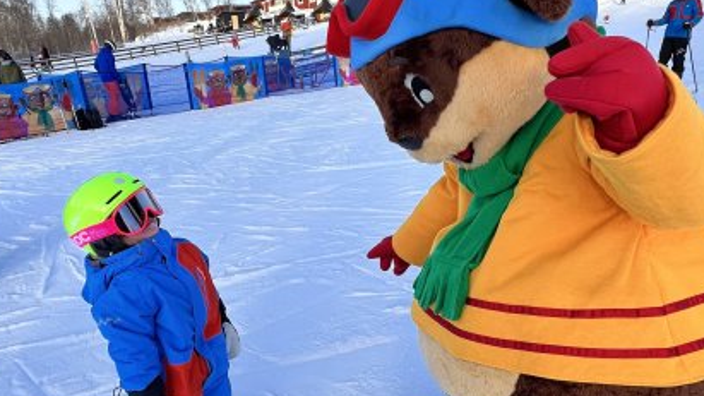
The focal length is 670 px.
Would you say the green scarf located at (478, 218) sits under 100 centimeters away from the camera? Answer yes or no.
no

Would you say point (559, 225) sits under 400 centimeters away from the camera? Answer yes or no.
yes

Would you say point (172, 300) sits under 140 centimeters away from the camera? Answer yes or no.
no

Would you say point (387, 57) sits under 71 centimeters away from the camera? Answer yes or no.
no

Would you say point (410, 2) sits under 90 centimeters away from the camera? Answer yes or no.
no

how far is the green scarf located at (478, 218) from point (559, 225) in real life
approximately 22.0 centimeters

